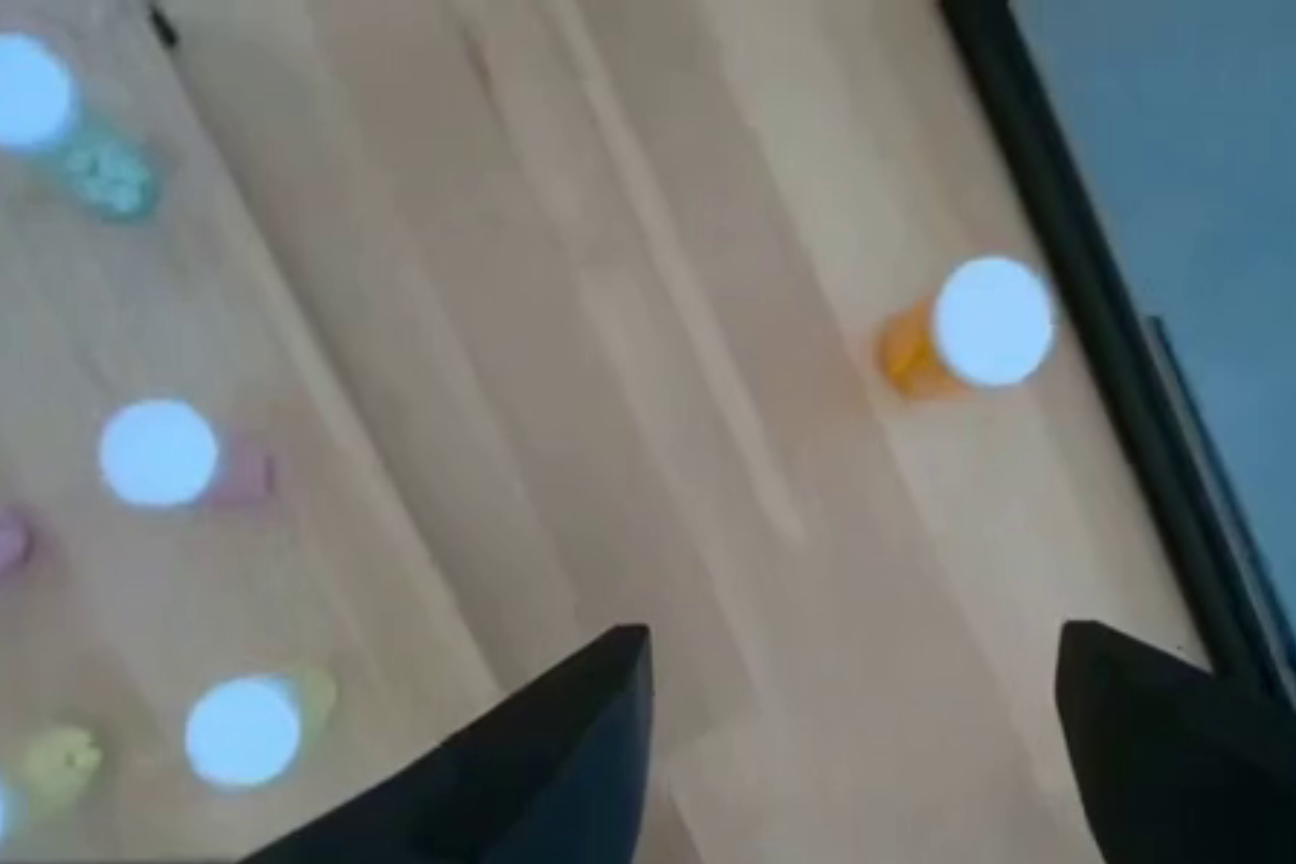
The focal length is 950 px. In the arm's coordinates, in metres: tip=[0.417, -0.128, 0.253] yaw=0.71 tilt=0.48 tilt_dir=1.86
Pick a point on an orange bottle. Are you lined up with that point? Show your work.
Orange bottle: at (972, 331)
Spot straight below the gripper: (641, 621)
Gap right in the picture: about 0.108 m
Gap up in the picture: about 0.102 m
Picture right, in the arm's axes = (cos(yaw), sin(yaw)) = (cos(0.71), sin(0.71)) = (0.758, 0.652)
Picture up, in the arm's axes = (-sin(yaw), cos(yaw)) = (-0.652, 0.758)
Move = gap right * picture right + gap up * picture up = 0.108 * (0.758, 0.652) + 0.102 * (-0.652, 0.758) = (0.015, 0.148) m
Target = tip + move = (0.417, -0.128) + (0.015, 0.148) = (0.432, 0.020) m
Distance to move = sqrt(0.015^2 + 0.148^2) = 0.149 m
Lined up (within 0.02 m)? 0.149 >= 0.02, so no
